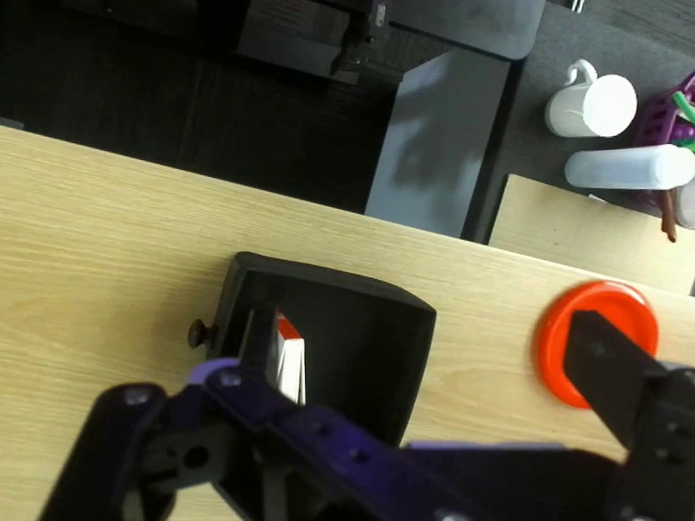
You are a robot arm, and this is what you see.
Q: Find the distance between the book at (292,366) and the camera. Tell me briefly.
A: Roughly 14.4 inches.
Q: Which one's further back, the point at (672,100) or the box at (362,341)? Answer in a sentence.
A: The point at (672,100) is the more distant one.
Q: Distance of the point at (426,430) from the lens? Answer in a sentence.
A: That's 20.9 inches.
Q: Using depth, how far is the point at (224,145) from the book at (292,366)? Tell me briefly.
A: About 36.5 inches.
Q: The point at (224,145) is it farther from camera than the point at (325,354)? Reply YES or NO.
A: YES
